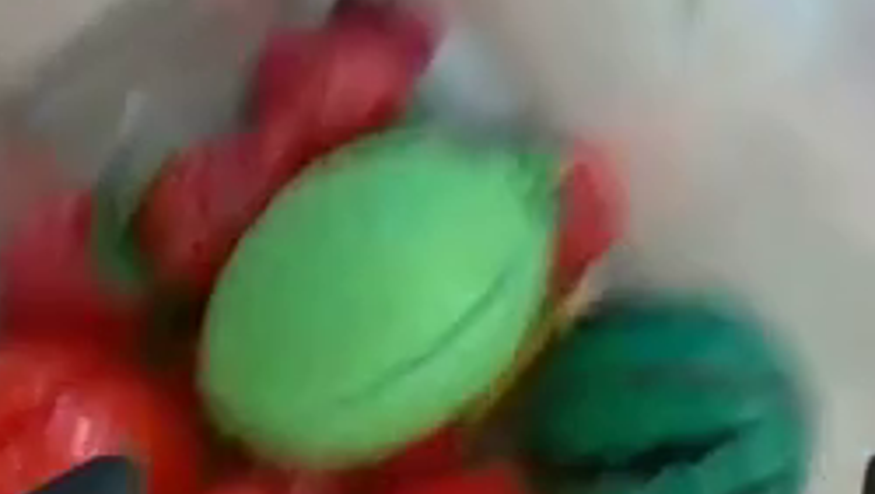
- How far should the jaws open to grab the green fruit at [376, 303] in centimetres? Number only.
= 5.1
